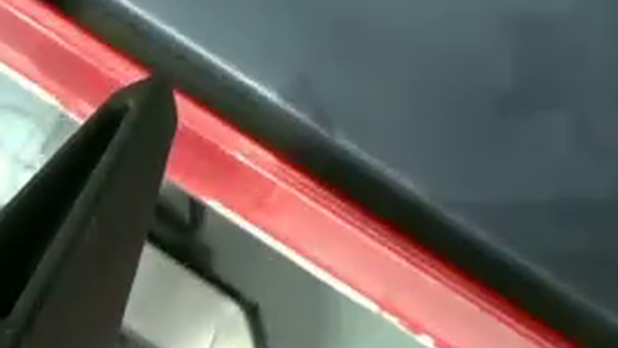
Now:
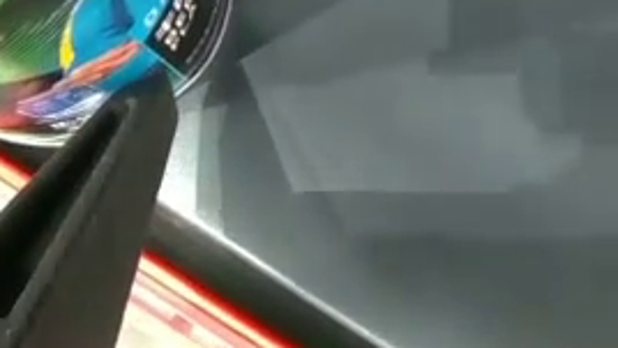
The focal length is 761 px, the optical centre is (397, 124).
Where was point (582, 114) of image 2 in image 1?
out of view
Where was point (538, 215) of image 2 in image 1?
out of view
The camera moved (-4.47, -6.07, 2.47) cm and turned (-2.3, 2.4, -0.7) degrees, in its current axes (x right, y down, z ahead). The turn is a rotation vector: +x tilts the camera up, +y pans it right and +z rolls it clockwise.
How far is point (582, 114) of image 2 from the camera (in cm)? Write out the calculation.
In image 1: out of view, so can't triangulate
Depth: about 15.9 cm
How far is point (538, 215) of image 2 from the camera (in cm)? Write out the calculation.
In image 1: out of view, so can't triangulate
Depth: about 15.6 cm
